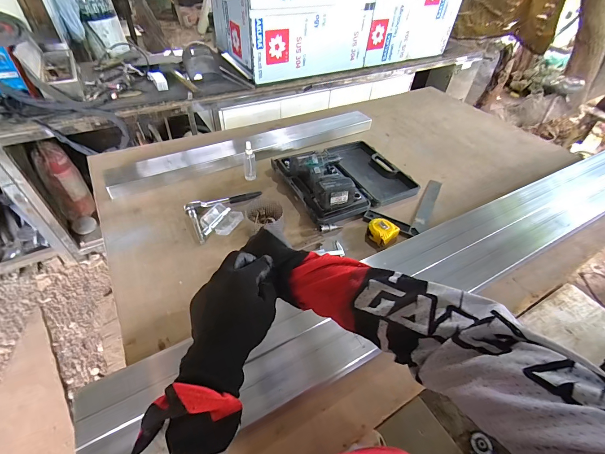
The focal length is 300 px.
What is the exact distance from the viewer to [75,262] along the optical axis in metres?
1.693

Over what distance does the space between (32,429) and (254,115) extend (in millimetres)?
1692

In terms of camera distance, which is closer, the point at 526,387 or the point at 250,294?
the point at 526,387

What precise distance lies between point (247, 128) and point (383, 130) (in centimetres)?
64.1

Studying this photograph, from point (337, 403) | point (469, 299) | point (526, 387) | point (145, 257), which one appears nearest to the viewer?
point (526, 387)

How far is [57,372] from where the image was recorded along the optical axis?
135.5cm

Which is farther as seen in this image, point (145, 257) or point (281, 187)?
point (281, 187)

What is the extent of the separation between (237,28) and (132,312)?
1556mm

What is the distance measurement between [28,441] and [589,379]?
1.703 m

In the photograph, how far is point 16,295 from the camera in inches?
62.21

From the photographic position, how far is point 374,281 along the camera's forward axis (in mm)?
343

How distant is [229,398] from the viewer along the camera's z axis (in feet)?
0.875

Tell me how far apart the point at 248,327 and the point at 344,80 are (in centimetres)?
194.3

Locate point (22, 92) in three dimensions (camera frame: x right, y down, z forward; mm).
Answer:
(-1209, -581, 1299)

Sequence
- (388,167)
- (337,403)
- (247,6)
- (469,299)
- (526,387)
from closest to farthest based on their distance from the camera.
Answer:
(526,387) → (469,299) → (337,403) → (388,167) → (247,6)

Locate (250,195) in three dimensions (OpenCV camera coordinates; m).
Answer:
(-0.168, -0.103, 0.974)

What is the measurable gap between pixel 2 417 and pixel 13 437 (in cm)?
12.8

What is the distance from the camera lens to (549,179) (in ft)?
6.985

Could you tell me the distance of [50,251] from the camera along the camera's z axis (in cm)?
168.4

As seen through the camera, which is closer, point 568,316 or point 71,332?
point 71,332

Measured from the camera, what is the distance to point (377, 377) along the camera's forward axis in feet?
2.024

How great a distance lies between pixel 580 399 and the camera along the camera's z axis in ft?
0.694

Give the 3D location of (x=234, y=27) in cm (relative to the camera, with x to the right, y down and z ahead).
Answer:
(-36.7, -107.8, 162.4)
